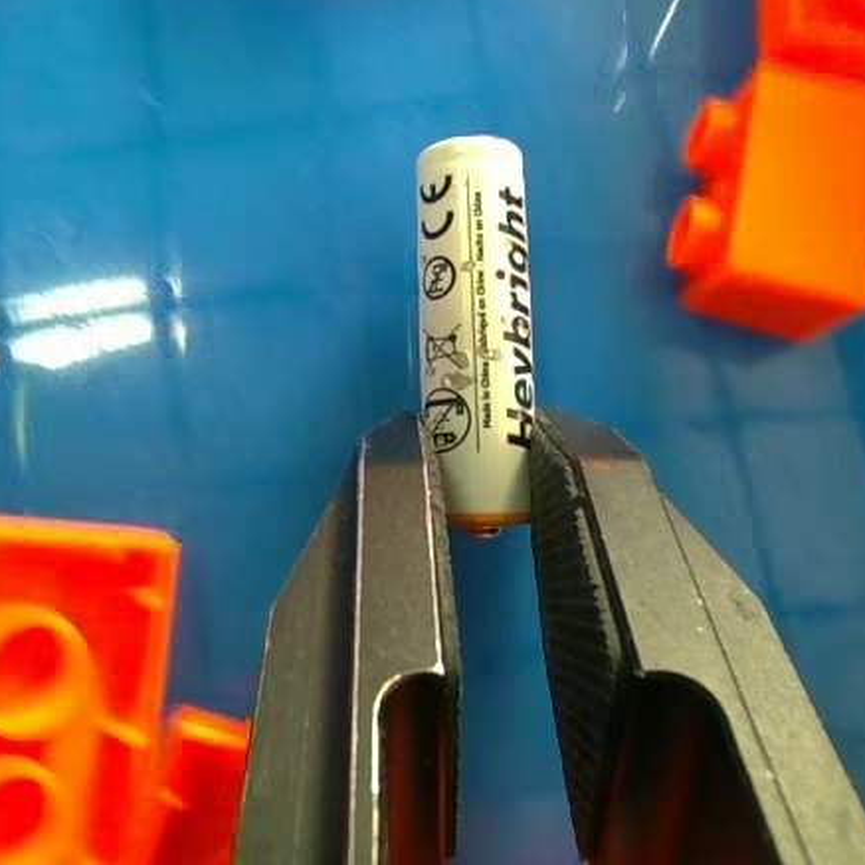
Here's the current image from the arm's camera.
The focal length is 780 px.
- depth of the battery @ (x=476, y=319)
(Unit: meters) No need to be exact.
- Estimated at 0.10 m.
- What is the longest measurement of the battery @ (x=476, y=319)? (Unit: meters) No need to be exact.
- 0.05 m.
